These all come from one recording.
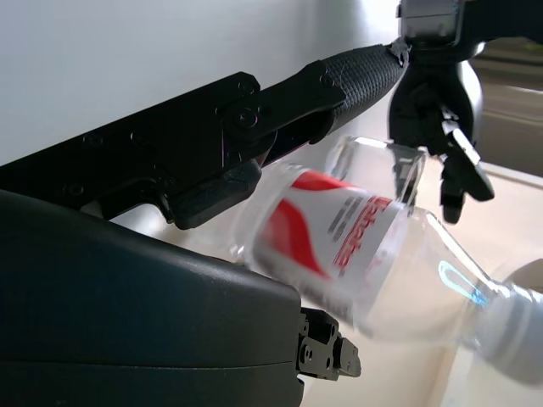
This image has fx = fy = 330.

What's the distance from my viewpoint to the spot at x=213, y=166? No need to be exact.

8 centimetres

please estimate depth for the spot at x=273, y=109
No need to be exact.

8 centimetres

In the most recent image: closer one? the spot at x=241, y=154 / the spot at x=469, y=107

The spot at x=241, y=154

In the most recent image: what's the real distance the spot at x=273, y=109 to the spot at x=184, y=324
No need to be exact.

5 centimetres

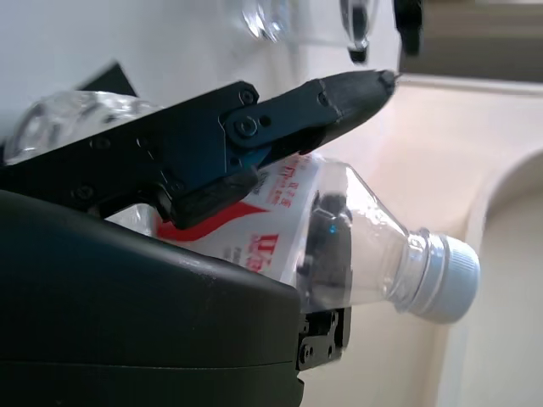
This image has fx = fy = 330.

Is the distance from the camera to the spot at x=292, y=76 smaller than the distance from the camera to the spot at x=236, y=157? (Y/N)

N

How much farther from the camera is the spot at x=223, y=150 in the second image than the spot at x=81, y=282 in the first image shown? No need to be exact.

3 centimetres

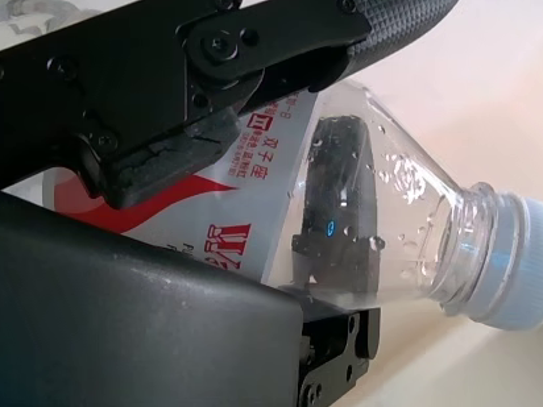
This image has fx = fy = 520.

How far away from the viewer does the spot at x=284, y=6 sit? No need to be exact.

8 centimetres

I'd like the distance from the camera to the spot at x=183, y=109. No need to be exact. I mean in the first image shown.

7 centimetres

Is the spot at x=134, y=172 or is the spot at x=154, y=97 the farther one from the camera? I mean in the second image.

The spot at x=154, y=97

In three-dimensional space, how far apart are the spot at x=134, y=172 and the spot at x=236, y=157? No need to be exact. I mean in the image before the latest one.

2 centimetres

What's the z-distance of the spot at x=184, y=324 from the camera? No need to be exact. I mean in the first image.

6 centimetres

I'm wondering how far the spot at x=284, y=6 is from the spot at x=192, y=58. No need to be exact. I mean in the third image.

2 centimetres

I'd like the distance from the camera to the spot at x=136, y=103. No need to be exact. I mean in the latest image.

7 centimetres

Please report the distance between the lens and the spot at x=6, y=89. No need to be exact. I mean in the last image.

7 centimetres

